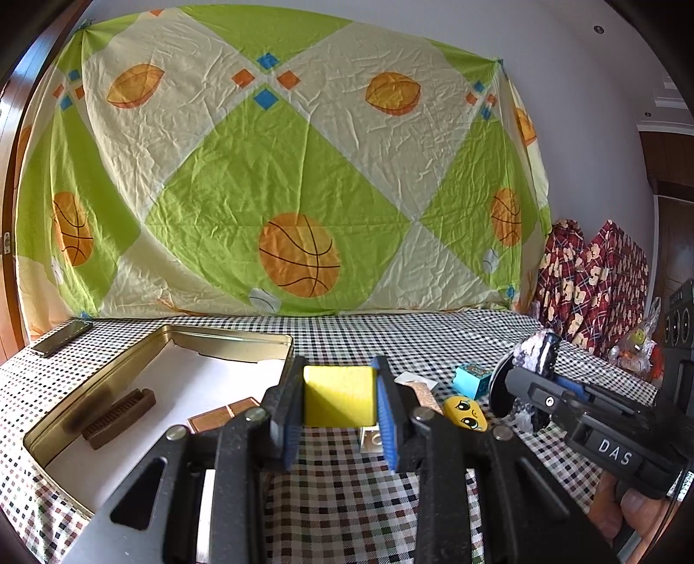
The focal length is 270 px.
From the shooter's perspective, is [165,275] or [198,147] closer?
[198,147]

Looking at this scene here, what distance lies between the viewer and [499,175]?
564mm

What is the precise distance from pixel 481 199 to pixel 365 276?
14.35 inches

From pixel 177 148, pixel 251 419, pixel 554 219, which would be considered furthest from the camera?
pixel 554 219

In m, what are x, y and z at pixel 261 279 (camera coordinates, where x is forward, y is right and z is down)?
(0.481, -0.146, -0.033)

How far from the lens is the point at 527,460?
5.0cm

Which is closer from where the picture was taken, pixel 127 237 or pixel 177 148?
pixel 177 148

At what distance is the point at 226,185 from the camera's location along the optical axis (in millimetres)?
414

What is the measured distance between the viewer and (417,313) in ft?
1.93

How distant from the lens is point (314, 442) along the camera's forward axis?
21.8 centimetres

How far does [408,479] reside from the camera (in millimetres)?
176

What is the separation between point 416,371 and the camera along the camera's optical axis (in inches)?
14.13

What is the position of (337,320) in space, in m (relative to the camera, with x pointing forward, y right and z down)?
(0.545, -0.004, 0.048)

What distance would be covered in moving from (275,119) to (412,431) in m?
0.52

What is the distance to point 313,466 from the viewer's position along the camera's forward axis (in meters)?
0.19

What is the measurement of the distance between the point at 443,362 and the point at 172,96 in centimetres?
69.0

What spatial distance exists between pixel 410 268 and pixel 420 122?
1.109ft

